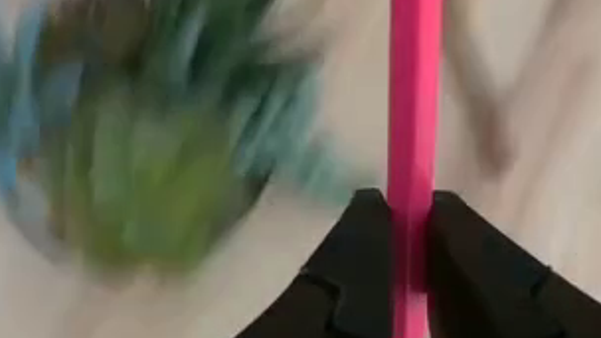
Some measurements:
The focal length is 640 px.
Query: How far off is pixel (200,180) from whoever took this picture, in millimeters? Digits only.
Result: 228
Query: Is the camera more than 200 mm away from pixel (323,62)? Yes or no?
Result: Yes
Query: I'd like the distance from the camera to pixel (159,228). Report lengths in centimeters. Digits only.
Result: 22.3
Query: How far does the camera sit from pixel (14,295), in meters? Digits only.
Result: 0.280
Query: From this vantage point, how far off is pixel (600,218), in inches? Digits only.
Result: 13.9
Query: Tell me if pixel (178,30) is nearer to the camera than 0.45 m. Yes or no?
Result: Yes
